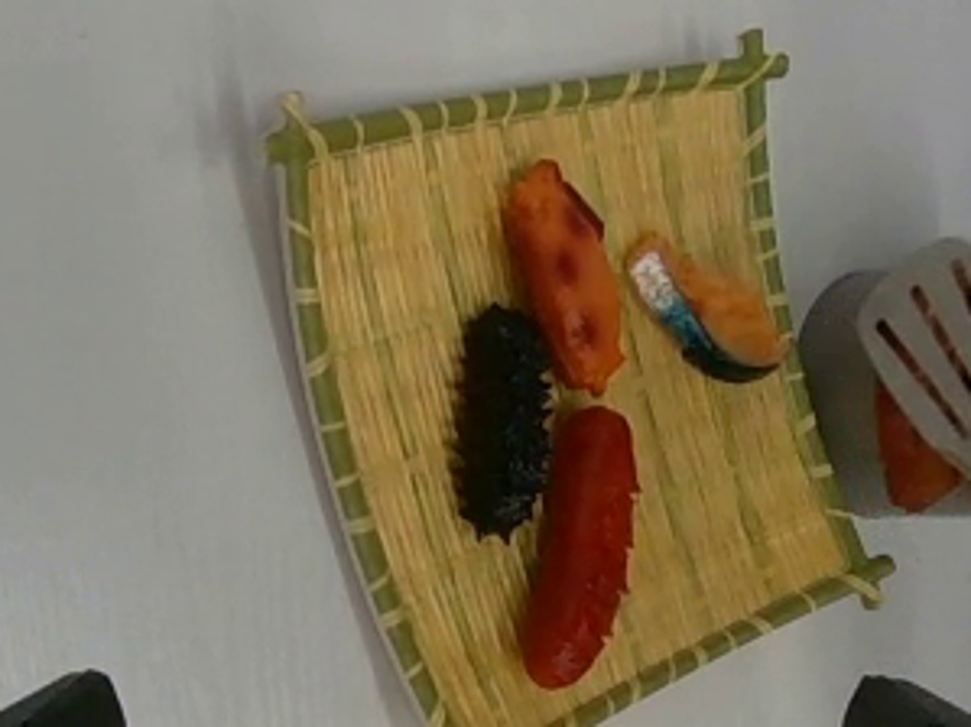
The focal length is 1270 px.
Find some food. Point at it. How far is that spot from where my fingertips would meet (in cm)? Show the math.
Where the fingertips would meet: pixel (491, 709), depth ≈ 14.9 cm
Food: pixel (550, 225), depth ≈ 40.7 cm
Forward = object depth − fingertip depth = 40.7 − 14.9 = 25.8 cm
Right of the fingertips ≈ 1.5 cm
Down from the fingertips ≈ -12.2 cm
Straight-line distance = √(forward² + right² + down²) = √(25.8² + 1.5² + (-12.2)²) = 28.6 cm
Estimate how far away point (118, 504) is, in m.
0.345
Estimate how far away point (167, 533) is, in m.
0.353
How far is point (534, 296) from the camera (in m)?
0.413
